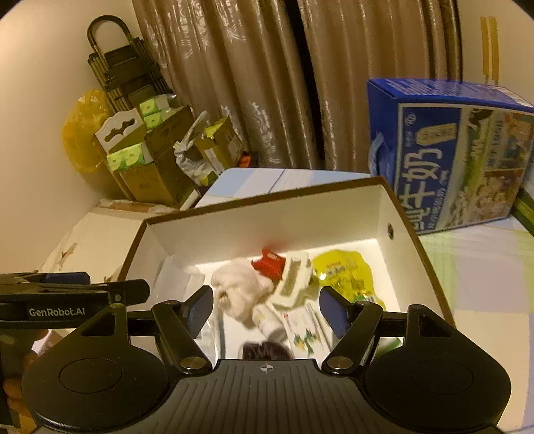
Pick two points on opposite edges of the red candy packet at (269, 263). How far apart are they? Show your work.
Actual size ≈ 3.4 cm
Opposite edges: (263, 274), (276, 254)
Size in the image = √((276 − 263)² + (274 − 254)²) = 24 px
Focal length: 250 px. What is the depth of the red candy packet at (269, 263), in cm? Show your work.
Distance = focal length × actual size / size in the image = 250 × 3.4 / 24 = 35.4 cm
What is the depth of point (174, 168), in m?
1.11
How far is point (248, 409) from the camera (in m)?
0.04
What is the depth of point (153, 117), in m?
1.16
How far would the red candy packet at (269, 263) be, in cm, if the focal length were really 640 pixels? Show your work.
Distance = focal length × actual size / size in the image = 640 × 3.4 / 24 = 90.7 cm
